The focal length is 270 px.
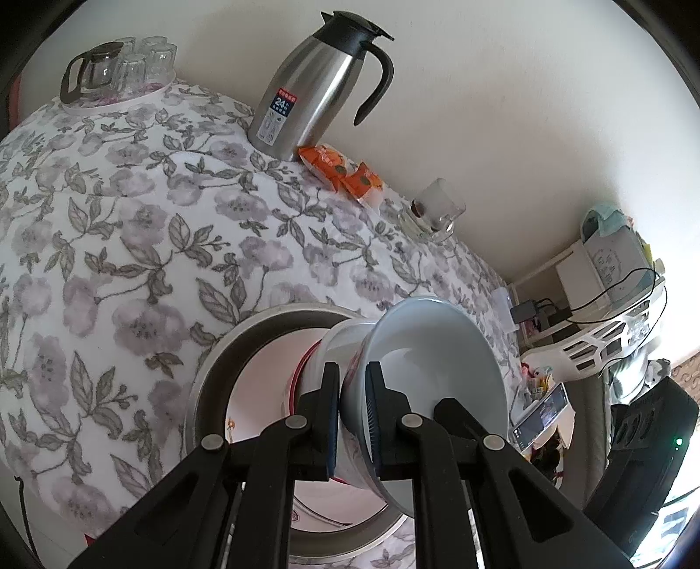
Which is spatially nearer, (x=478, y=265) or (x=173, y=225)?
(x=173, y=225)

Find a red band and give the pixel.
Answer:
(300,366)

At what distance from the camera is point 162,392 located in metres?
0.19

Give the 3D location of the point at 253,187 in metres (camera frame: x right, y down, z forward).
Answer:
(-0.135, -0.160, 0.340)

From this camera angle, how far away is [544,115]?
13.97 inches

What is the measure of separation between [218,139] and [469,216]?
589 millimetres

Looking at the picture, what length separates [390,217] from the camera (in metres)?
0.49

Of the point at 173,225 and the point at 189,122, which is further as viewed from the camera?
the point at 189,122

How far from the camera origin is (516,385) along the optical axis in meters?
0.52

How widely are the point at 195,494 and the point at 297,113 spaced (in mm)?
435

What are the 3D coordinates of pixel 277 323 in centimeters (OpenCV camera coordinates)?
(-5.8, 1.8, 21.3)

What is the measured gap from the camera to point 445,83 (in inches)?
14.57

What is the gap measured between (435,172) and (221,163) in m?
0.45

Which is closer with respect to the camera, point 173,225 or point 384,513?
point 384,513

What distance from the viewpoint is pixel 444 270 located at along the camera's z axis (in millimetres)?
518

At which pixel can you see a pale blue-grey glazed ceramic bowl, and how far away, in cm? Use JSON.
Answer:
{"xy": [438, 363], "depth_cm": 16.0}

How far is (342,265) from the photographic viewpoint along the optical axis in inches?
14.60

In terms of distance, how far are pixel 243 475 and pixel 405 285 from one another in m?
0.39

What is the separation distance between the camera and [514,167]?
48.0cm
